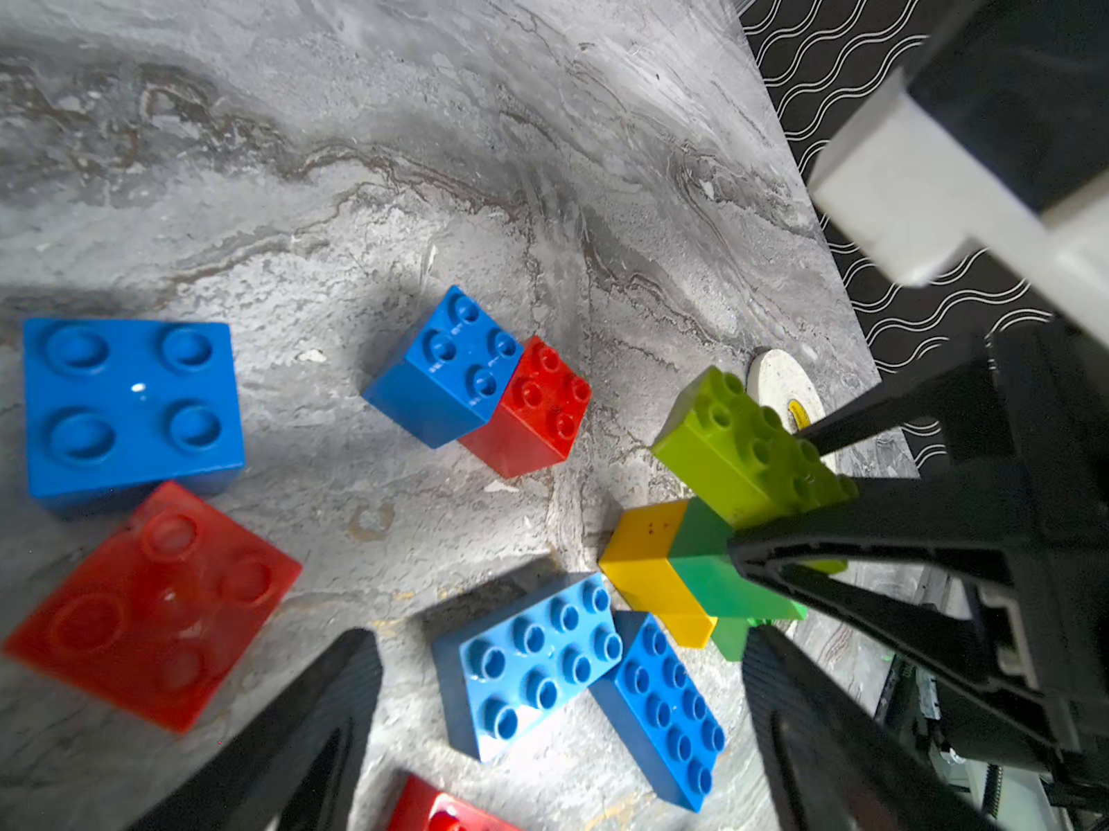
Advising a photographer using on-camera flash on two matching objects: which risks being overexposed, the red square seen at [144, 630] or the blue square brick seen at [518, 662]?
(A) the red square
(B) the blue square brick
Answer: A
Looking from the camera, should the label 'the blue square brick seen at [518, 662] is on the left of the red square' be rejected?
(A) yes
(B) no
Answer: A
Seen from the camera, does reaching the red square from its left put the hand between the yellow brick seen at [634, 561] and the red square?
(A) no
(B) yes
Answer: A
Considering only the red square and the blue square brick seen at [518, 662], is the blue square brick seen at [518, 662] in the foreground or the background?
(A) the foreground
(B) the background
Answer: B
